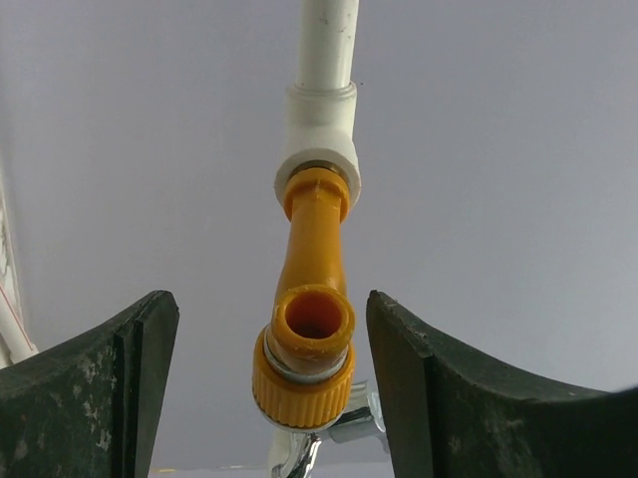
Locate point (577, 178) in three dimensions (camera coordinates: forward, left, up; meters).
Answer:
(0.656, -0.375, 0.088)

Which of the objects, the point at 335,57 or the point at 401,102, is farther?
the point at 401,102

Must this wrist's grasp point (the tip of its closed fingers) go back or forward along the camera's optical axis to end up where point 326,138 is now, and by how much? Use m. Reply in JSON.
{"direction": "forward", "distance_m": 0.040}

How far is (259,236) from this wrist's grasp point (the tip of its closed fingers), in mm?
482

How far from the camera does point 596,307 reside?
28.03 inches

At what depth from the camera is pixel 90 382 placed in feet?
0.26

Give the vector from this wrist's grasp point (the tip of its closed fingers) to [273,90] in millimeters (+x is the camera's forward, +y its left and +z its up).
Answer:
(432, 45, 220)

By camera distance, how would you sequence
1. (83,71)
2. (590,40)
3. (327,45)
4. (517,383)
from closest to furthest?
(517,383)
(327,45)
(83,71)
(590,40)

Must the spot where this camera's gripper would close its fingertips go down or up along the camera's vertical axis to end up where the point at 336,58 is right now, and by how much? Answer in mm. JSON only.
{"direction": "up", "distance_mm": 96}

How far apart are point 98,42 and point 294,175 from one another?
50.7cm

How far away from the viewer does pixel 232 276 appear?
2.088 feet

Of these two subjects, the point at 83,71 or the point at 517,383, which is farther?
the point at 83,71

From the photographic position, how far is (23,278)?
0.60 meters

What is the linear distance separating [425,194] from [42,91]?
0.55 meters

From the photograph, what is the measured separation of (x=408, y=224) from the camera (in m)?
0.65

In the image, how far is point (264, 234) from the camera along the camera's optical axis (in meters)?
0.62

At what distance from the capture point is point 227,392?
0.69 meters

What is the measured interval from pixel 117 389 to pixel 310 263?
2.53 inches

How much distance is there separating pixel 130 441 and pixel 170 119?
0.54 meters

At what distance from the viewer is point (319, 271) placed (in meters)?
0.13

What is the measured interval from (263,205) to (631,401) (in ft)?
1.93

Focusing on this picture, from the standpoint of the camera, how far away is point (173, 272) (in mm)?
624

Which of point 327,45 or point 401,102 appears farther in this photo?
point 401,102

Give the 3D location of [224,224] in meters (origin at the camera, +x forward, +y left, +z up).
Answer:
(0.614, 0.136, 0.021)

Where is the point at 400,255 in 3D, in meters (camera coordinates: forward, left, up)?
(0.662, -0.120, -0.025)

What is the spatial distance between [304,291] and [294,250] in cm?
3.4

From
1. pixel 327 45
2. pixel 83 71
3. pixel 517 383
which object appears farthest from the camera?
pixel 83 71
